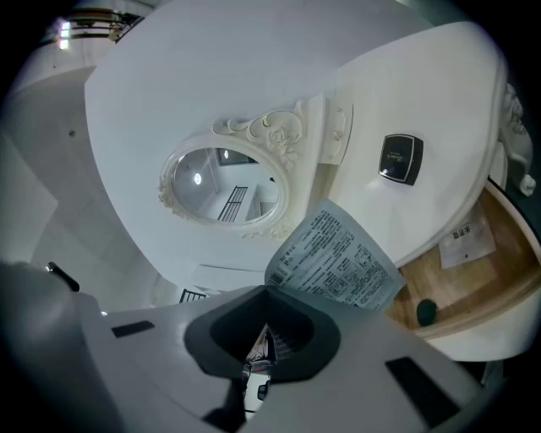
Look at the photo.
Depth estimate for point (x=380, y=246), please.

7 inches

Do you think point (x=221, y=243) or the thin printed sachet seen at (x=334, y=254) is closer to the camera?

the thin printed sachet seen at (x=334, y=254)

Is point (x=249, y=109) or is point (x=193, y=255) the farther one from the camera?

point (x=193, y=255)

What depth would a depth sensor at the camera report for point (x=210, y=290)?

49 inches

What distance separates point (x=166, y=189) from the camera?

22 inches

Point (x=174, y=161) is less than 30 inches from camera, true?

yep

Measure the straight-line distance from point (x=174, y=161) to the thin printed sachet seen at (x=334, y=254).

26 inches

